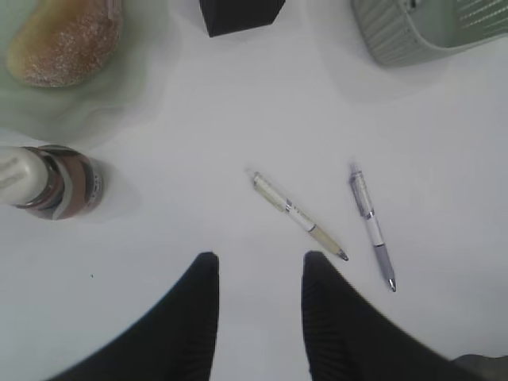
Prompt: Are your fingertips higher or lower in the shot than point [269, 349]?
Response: The fingertips are higher in the shot.

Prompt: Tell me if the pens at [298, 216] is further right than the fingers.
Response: yes

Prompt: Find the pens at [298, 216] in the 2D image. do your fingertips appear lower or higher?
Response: In the 2D image, the fingertips appear lower than the pens at [298, 216].

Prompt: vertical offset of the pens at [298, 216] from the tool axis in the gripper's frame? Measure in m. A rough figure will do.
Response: Go 0.11 m down.

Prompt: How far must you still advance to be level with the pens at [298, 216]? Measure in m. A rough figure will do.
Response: Roughly 0.27 m ahead of the tips.

